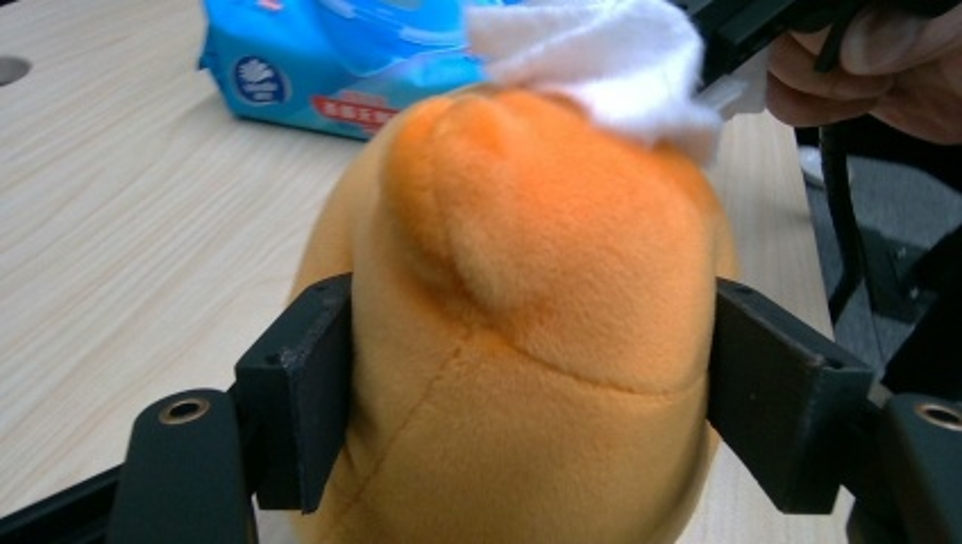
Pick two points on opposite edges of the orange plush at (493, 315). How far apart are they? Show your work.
Physical size ≈ 5.8 cm
Endpoints: (355, 315), (711, 315)
Size in the image = 711 − 355 = 356 px
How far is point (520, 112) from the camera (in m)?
0.073
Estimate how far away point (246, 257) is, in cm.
22.9
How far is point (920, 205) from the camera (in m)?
1.402
